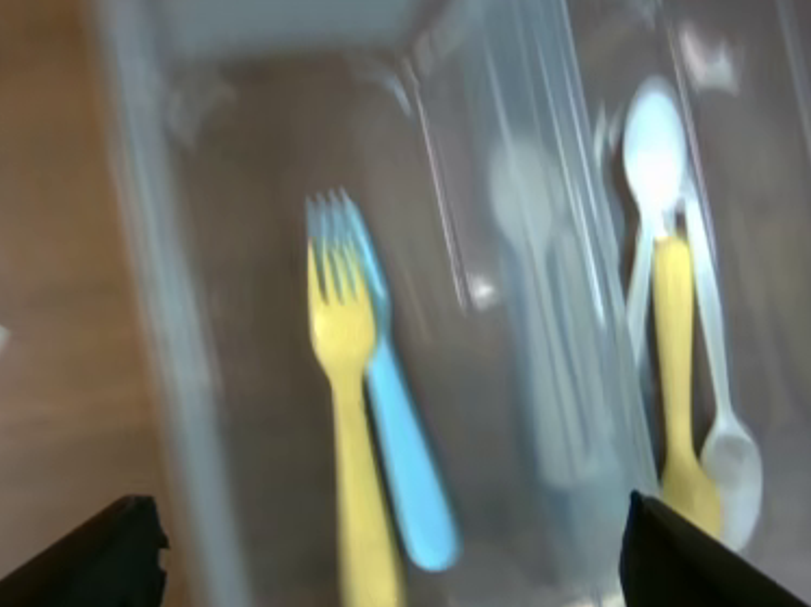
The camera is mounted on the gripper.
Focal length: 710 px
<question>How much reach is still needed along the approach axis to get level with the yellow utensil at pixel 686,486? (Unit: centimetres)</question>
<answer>17.7 centimetres or so.</answer>
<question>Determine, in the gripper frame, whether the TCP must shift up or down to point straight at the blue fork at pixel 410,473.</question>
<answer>In gripper coordinates, the vertical direction toward the blue fork at pixel 410,473 is down.</answer>
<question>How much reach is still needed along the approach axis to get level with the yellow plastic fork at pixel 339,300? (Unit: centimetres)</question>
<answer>17.6 centimetres or so.</answer>
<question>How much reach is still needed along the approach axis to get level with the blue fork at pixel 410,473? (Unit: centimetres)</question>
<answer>15.5 centimetres or so.</answer>
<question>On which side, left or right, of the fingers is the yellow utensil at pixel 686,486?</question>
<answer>The answer is right.</answer>
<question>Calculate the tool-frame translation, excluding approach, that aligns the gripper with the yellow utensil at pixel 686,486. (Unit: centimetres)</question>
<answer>To center the yellow utensil at pixel 686,486 on the tool axis, the gripper moves 13.3 centimetres to the right and 15.4 centimetres down.</answer>
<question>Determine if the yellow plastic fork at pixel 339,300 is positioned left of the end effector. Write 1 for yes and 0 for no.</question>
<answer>1</answer>
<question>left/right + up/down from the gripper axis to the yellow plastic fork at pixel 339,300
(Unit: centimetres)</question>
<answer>It's 2.2 centimetres to the left and 5.7 centimetres down.</answer>
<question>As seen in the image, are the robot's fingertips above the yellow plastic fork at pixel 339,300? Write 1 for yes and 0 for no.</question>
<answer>0.</answer>
